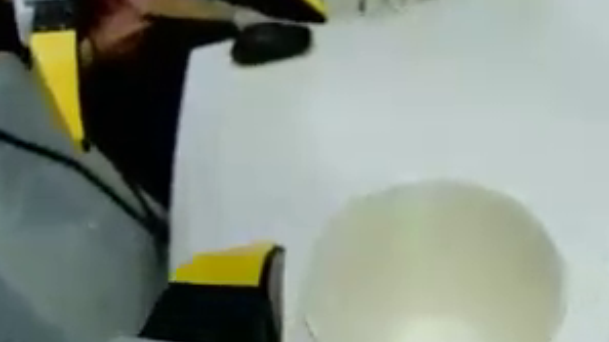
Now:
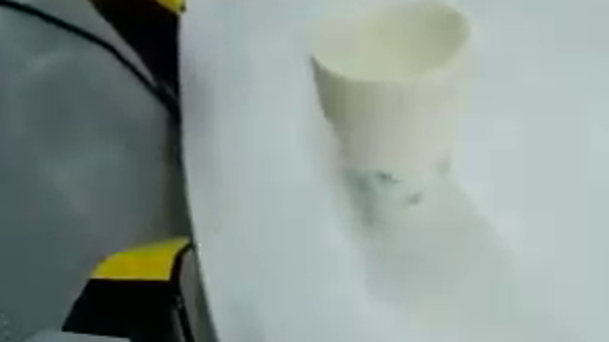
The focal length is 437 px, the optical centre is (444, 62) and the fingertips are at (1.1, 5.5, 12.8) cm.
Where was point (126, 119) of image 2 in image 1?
[100, 248]
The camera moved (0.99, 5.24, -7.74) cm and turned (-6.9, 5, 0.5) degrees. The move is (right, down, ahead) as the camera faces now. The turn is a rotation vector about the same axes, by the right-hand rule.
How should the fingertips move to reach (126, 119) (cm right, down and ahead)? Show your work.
In image 1: (100, 248)
Lens distortion: too large to triangulate
Depth by eye: about 25.0 cm
Right of the camera: about -22.8 cm
Down from the camera: about 4.1 cm
From the fingertips = (right, down, depth) - fingertips = (-22.8, 4.1, 25.0) - (1.1, 5.5, 12.8) = (-23.9, -1.4, 12.2) cm
Would the fingertips close on that exact spot? no
